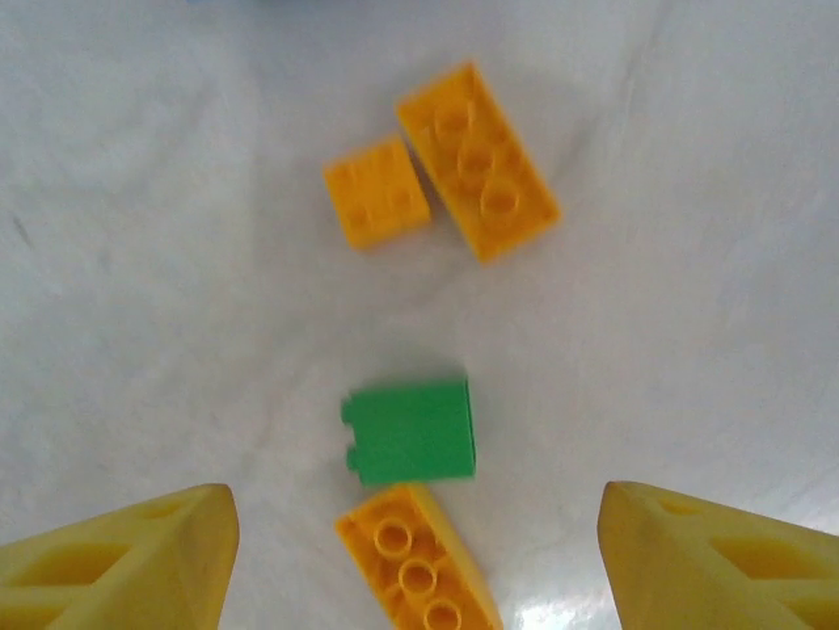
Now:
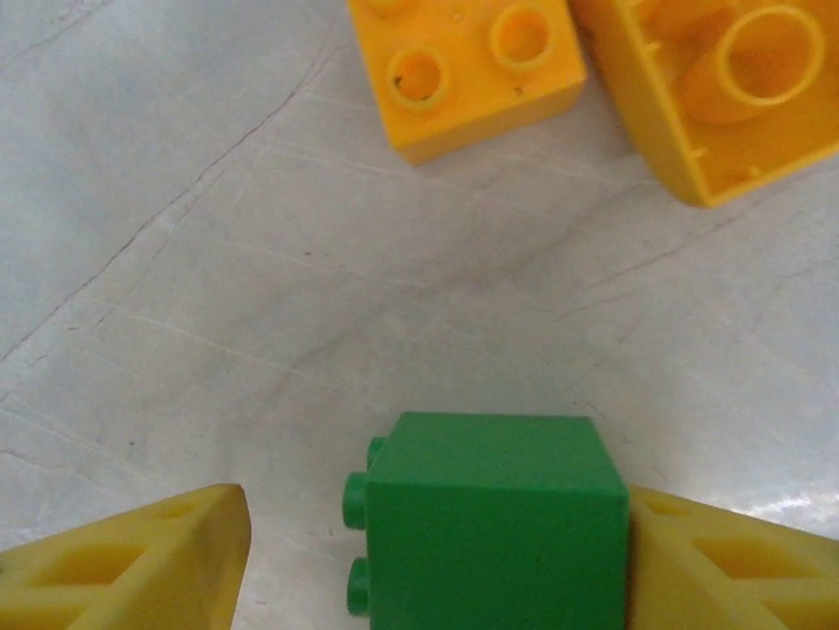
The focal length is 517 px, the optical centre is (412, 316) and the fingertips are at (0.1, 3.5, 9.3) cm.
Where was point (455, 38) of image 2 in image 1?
[372, 198]
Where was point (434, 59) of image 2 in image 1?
[363, 207]
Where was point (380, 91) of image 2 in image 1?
[341, 221]
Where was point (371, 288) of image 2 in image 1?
[344, 316]
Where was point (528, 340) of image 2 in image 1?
[426, 337]
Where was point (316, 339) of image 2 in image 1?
[317, 345]
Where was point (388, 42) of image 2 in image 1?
[344, 200]
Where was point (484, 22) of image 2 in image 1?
[383, 192]
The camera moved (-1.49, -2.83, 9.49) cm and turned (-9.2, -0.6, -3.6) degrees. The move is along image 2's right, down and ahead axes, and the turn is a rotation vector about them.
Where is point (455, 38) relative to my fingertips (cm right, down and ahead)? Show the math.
Same point in image 1: (372, 198)
Lens distortion: small
With the camera's turn undone = (372, 198) rotated by (9.2, 0.6, 3.6) degrees = (386, 104)
Disparity in x = 386 - 455 = -69 px
Pixels from centre = 386 - 412 = -26 px
Depth = (focal length * move right - pixels from centre * move ahead) / disparity = (517 * (-1.49) - (-26) * 9.49) / (-69) = (-770.33 - (-246.74)) / (-69) = -523.59 / (-69) = 7.6 cm
Right of the camera = (x - centre x) * depth / focal length = (455 - 412) * 7.6 / 517 = 0.6 cm
Down from the camera = (y - centre y) * depth / focal length = (38 - 316) * 7.6 / 517 = -4.1 cm
From the fingertips = (right, down, depth) - fingertips = (0.6, -4.1, 7.6) - (0.1, 3.5, 9.3) = (0.5, -7.6, -1.7) cm
Would the fingertips close on that exact spot? no
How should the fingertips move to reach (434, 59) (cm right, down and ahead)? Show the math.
Same point in image 1: (363, 207)
Lens distortion: small
With the camera's turn undone = (363, 207) rotated by (9.2, 0.6, 3.6) degrees = (376, 114)
Disparity in x = 376 - 434 = -58 px
Pixels from centre = 376 - 412 = -36 px
Depth = (focal length * move right - pixels from centre * move ahead) / disparity = (517 * (-1.49) - (-36) * 9.49) / (-58) = (-770.33 - (-341.64)) / (-58) = -428.69 / (-58) = 7.4 cm
Right of the camera = (x - centre x) * depth / focal length = (434 - 412) * 7.4 / 517 = 0.3 cm
Down from the camera = (y - centre y) * depth / focal length = (59 - 316) * 7.4 / 517 = -3.7 cm
From the fingertips = (right, down, depth) - fingertips = (0.3, -3.7, 7.4) - (0.1, 3.5, 9.3) = (0.2, -7.2, -1.9) cm
Would the fingertips close on that exact spot? no
